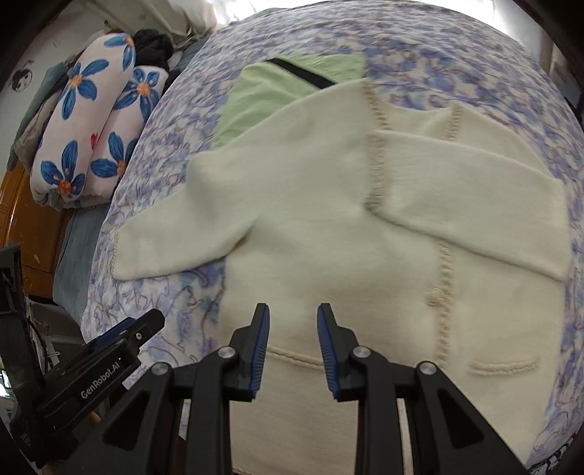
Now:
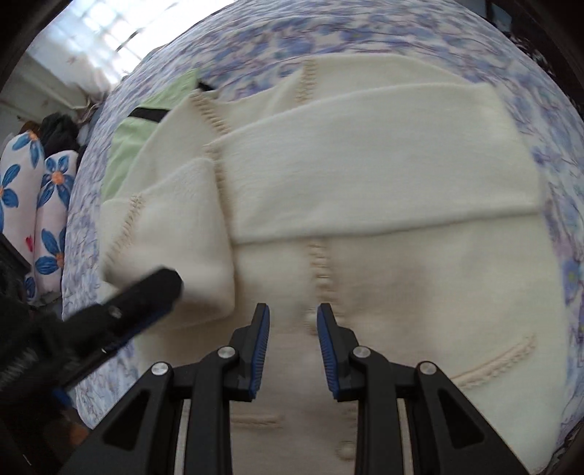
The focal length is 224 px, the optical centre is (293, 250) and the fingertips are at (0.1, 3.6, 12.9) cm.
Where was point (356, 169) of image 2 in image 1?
[476, 206]
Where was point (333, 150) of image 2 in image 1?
[465, 186]
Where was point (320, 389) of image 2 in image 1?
[425, 345]
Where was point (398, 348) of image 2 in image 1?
[473, 330]
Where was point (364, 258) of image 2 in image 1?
[469, 265]
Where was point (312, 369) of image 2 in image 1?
[424, 329]
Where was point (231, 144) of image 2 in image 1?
[395, 142]
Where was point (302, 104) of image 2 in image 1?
[450, 140]
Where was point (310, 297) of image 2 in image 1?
[436, 279]
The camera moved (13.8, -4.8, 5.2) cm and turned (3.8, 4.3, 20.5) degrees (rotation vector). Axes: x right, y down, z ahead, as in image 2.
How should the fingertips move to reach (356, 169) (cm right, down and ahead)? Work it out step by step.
Match in image 1: (476, 206)
Lens distortion: too large to triangulate
Depth by eye ≈ 19.4 cm
Right of the camera ≈ 5.9 cm
Down from the camera ≈ -7.7 cm
From the fingertips = (right, down, depth) - fingertips = (5.9, -7.7, 19.4) - (0.1, 3.6, 12.9) = (5.8, -11.3, 6.5) cm
Is that point where the fingertips would close? no
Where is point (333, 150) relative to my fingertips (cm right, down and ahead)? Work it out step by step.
Match in image 1: (465, 186)
Lens distortion: too large to triangulate
Depth by eye ≈ 20.5 cm
Right of the camera ≈ 4.0 cm
Down from the camera ≈ -10.0 cm
From the fingertips = (right, down, depth) - fingertips = (4.0, -10.0, 20.5) - (0.1, 3.6, 12.9) = (3.9, -13.6, 7.6) cm
Is that point where the fingertips would close? no
